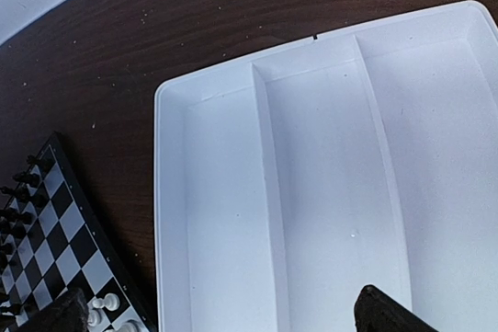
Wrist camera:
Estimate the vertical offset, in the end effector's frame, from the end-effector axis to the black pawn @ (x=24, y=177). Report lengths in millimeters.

Down by 84 millimeters.

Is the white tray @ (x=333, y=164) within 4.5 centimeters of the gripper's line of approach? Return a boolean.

False

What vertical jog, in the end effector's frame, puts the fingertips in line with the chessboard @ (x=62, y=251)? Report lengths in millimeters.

Down by 130 millimeters.

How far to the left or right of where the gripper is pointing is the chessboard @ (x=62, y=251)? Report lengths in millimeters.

Left by 163 millimeters.

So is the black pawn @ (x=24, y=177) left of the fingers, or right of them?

Left.

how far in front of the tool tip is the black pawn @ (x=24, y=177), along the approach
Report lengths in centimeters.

About 22.2 centimeters.

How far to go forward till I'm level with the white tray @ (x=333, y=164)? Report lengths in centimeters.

About 12.5 centimeters.

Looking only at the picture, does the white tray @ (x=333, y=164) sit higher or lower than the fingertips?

Higher.

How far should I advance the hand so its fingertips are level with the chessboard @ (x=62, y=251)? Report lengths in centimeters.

About 15.2 centimeters.

